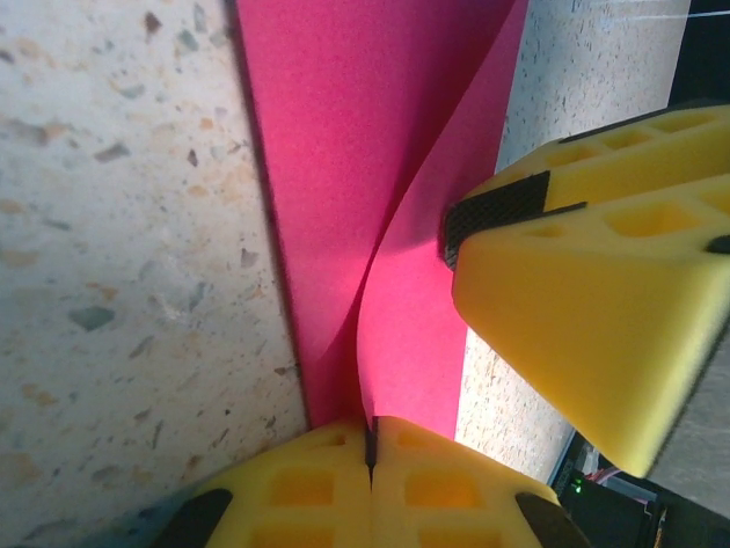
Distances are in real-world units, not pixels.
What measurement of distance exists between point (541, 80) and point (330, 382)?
120 millimetres

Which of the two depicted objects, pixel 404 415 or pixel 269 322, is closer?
pixel 269 322

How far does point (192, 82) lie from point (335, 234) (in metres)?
0.03

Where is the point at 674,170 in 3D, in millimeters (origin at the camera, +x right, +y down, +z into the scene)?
(61, -20, 88)

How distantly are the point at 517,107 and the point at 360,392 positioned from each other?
0.10 meters

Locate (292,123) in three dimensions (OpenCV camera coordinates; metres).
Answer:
(-0.010, -0.021, 0.064)

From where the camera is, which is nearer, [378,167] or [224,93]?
[224,93]

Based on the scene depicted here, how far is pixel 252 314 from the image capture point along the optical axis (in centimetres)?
6.7

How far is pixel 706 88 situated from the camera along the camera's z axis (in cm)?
49.7

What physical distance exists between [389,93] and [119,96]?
0.05m

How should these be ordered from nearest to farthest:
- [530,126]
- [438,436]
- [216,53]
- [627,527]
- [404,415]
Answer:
[216,53]
[438,436]
[404,415]
[530,126]
[627,527]

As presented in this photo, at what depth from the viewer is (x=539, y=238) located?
0.07 metres

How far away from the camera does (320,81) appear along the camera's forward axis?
66mm

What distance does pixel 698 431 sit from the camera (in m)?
0.06

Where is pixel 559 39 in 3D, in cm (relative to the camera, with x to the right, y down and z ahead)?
(6.5, -7.8, 14.9)

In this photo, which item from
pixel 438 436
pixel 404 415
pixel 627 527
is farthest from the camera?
pixel 627 527

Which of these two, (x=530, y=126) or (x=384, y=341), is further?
(x=530, y=126)

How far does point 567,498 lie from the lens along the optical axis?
0.39 meters

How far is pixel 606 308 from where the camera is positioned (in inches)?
2.41

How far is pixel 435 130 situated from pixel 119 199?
0.211ft

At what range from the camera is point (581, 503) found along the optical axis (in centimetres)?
37.9

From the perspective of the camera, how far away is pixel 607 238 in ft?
0.21

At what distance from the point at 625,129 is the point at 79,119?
0.346ft
